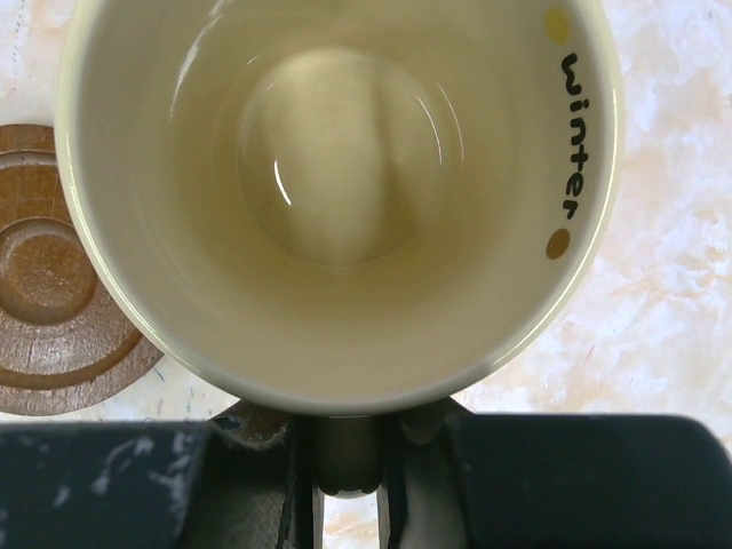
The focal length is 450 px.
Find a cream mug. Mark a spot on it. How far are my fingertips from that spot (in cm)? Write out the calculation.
Where the fingertips would meet: pixel (354, 339), depth ~ 14.9 cm
Cream mug: pixel (341, 200), depth ~ 14.8 cm
Forward = object depth - fingertip depth = 14.8 - 14.9 = -0.1 cm
Right of the fingertips ~ -0.4 cm
Down from the fingertips ~ -4.6 cm
Distance = sqrt(forward**2 + right**2 + down**2) = sqrt((-0.1)**2 + (-0.4)**2 + (-4.6)**2) = 4.6 cm
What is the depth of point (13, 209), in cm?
16.6
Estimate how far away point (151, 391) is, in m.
0.18
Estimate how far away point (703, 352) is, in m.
0.21
